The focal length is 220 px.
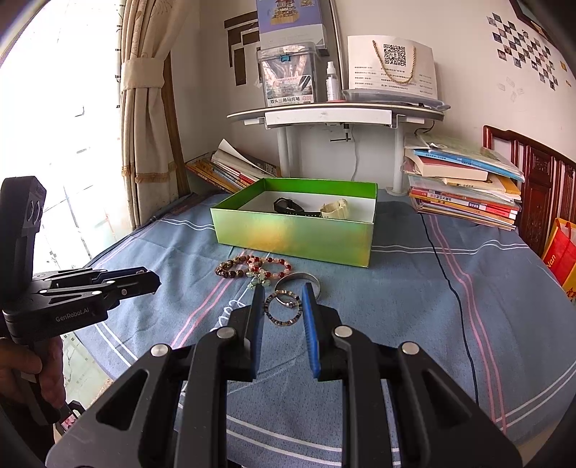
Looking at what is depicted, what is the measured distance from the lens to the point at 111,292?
121mm

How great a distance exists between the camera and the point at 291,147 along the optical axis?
68.4cm

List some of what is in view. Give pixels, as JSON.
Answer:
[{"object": "thin beaded ring bracelet", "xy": [283, 308]}]

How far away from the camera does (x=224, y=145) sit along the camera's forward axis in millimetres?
566

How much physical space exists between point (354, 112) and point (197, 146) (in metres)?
0.559

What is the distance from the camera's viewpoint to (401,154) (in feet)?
1.725

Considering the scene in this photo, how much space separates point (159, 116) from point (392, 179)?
0.712m

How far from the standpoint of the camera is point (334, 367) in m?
0.064

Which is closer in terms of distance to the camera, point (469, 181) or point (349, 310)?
point (349, 310)

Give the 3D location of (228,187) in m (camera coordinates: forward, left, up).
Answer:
(0.659, 0.173, 0.144)

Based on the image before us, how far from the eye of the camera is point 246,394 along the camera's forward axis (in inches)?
6.38

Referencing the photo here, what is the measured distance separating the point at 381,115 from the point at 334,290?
30.7cm

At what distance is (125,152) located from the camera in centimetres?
42.8

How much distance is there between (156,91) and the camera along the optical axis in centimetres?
42.3

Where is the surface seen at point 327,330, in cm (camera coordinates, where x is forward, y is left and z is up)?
(8.2, -1.7, -3.9)

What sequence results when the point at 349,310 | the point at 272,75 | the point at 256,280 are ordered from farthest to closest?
1. the point at 272,75
2. the point at 256,280
3. the point at 349,310

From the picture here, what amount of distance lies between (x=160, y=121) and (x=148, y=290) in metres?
0.521

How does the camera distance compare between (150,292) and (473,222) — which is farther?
(473,222)
